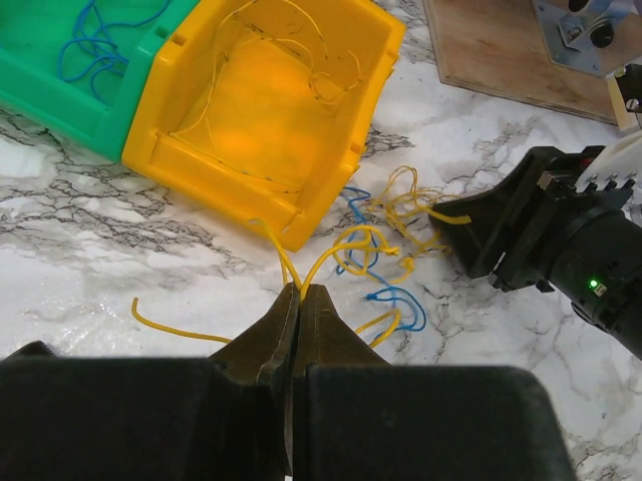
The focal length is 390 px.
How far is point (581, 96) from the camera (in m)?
0.483
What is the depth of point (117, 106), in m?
0.212
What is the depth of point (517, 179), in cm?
24.3
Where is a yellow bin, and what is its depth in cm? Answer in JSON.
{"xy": [255, 112], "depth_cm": 30.2}
